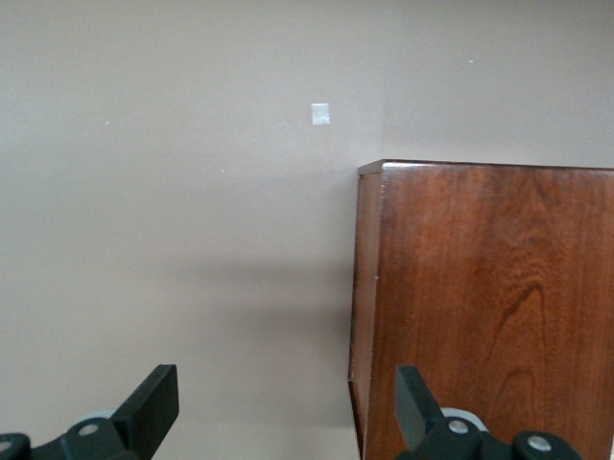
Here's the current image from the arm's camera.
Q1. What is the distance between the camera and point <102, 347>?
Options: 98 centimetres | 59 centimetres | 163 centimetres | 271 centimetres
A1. 59 centimetres

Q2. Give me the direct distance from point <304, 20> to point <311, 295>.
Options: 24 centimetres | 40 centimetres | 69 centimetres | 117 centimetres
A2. 40 centimetres

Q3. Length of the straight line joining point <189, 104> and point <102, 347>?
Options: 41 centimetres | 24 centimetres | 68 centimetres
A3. 41 centimetres

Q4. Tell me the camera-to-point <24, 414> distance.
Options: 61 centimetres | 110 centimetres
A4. 61 centimetres

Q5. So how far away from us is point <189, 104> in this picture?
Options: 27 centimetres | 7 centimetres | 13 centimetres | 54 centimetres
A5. 54 centimetres

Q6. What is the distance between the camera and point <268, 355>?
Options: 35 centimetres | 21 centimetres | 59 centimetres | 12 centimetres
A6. 59 centimetres

